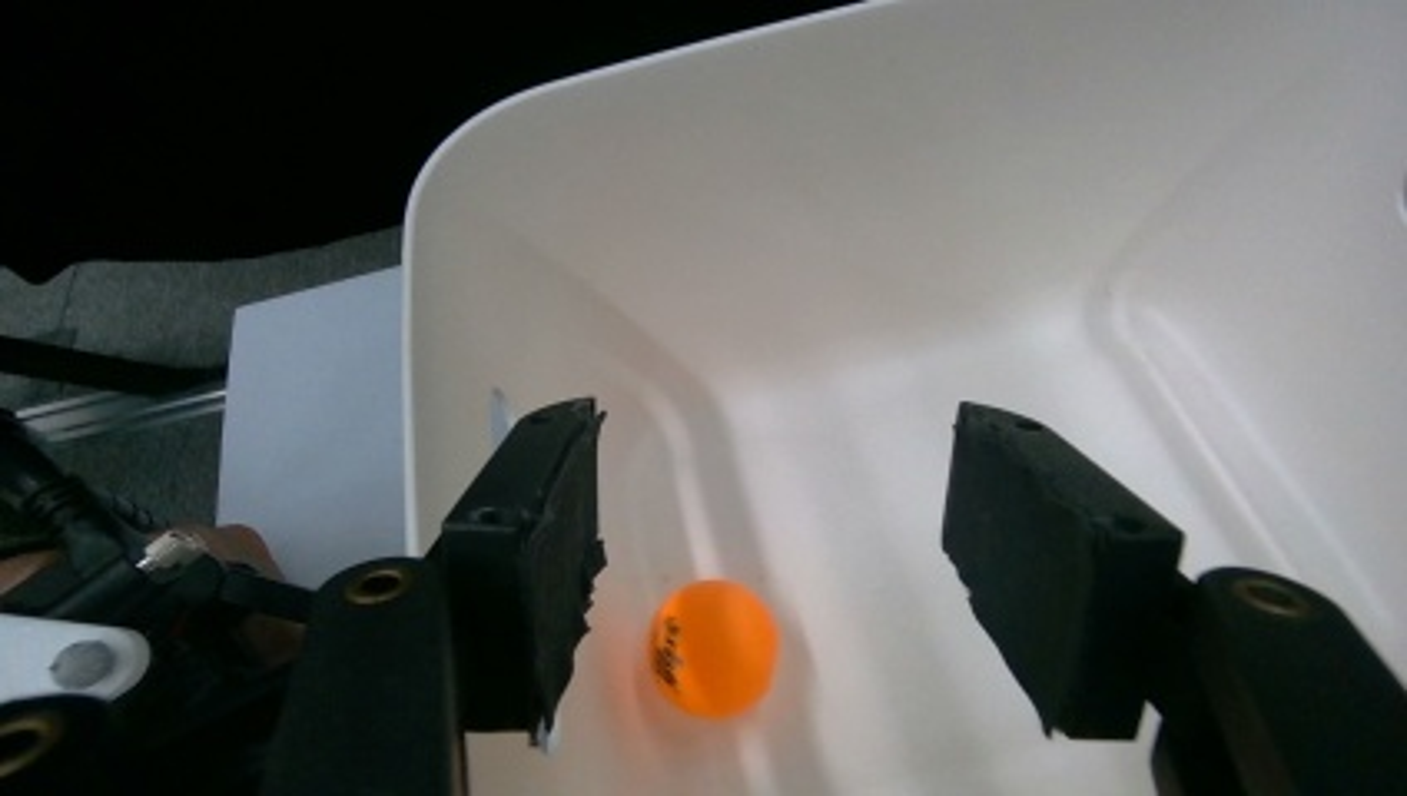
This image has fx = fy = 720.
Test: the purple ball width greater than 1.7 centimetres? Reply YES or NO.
Not found

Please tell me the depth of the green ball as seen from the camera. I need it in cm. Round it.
Not in frame

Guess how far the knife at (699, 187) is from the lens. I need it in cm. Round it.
No knife visible

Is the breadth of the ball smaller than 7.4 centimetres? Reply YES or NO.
YES

